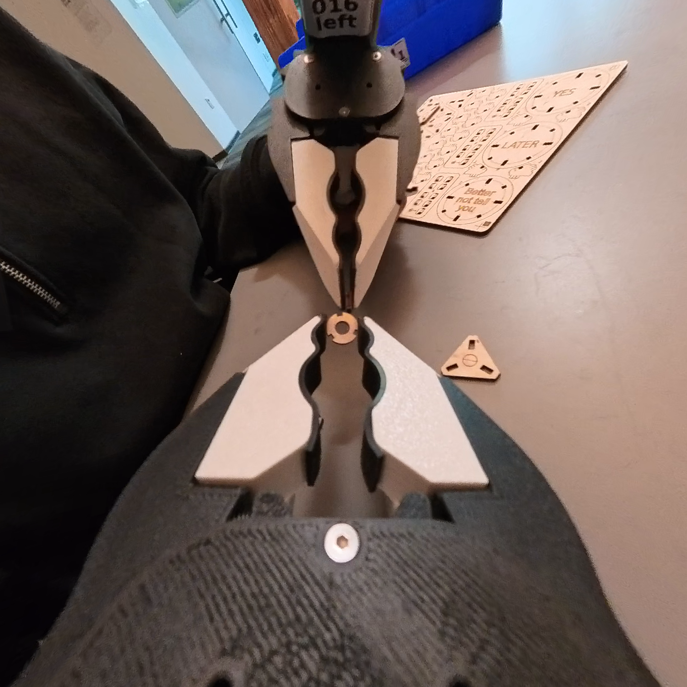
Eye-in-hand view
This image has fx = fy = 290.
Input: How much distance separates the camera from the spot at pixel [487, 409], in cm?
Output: 14.6 centimetres
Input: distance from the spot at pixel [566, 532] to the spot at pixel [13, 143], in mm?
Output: 366 millimetres
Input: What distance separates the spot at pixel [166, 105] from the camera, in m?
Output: 3.165 metres
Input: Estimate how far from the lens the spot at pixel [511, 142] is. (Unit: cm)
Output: 23.5 centimetres
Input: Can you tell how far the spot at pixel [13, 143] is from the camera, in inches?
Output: 8.2 inches
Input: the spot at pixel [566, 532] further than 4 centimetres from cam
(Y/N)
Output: Y
